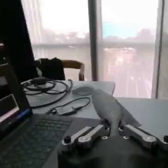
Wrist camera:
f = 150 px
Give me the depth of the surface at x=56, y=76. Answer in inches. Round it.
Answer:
approximately 67 in
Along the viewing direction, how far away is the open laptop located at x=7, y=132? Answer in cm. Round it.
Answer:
approximately 43 cm
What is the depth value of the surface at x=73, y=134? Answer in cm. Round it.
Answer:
approximately 40 cm
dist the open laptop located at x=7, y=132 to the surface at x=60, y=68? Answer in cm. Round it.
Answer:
approximately 133 cm
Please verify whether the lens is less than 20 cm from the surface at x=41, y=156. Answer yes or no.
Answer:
no
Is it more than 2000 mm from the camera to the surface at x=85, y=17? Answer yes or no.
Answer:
no
